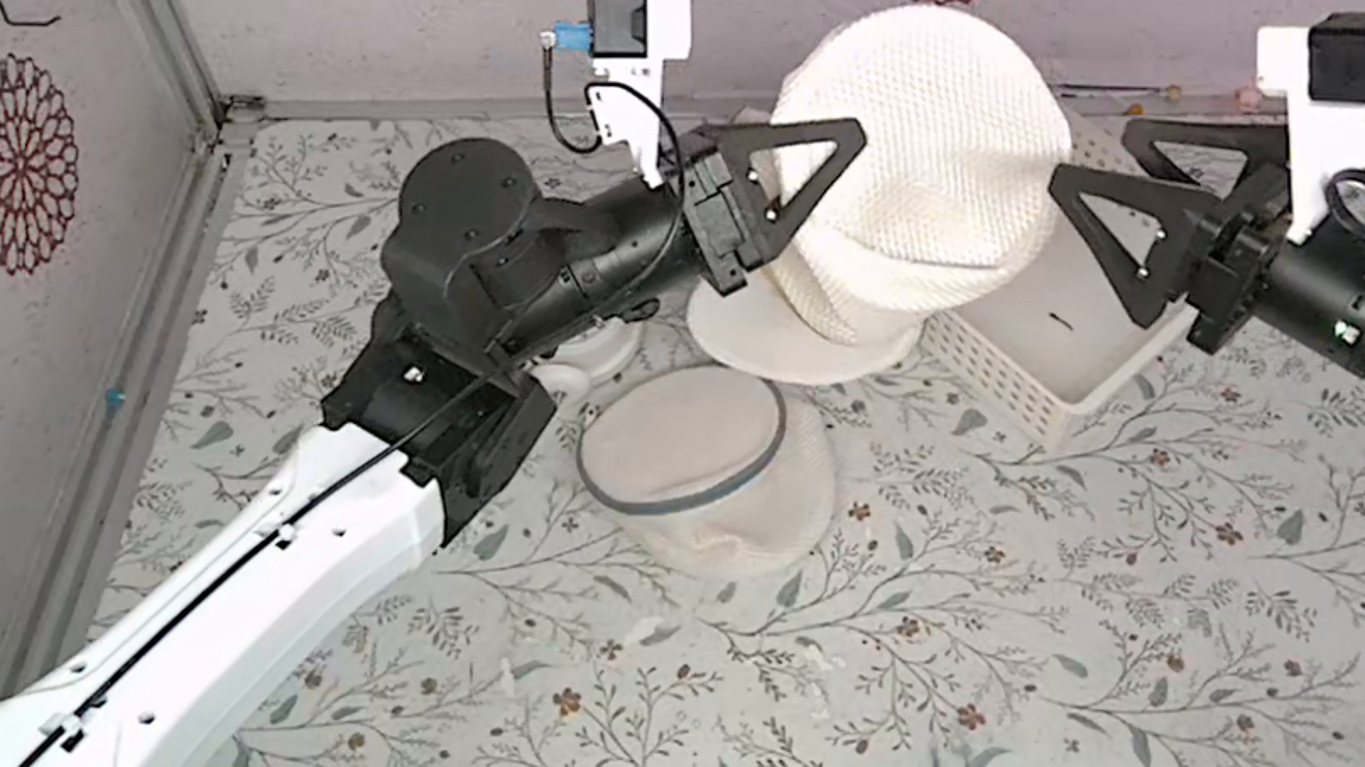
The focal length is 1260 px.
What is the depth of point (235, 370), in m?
1.05
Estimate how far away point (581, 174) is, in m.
1.19
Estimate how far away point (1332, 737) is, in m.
0.86
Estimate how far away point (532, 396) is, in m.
0.56
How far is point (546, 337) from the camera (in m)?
0.58
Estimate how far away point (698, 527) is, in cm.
89.5
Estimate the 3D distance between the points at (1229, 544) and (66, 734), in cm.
79.4
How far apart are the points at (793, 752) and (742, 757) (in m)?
0.03
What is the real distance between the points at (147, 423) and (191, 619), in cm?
63.5
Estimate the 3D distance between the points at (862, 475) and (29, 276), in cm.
67.7
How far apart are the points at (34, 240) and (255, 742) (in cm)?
43.8
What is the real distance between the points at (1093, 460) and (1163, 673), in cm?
17.1
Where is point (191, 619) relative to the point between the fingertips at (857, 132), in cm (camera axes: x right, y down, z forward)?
-25.9, 19.0, -16.2
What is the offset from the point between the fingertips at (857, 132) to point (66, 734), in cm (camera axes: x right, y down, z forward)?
-28.6, 21.9, -19.7
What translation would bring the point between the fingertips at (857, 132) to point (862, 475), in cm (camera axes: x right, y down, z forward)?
3.6, 24.2, 36.0
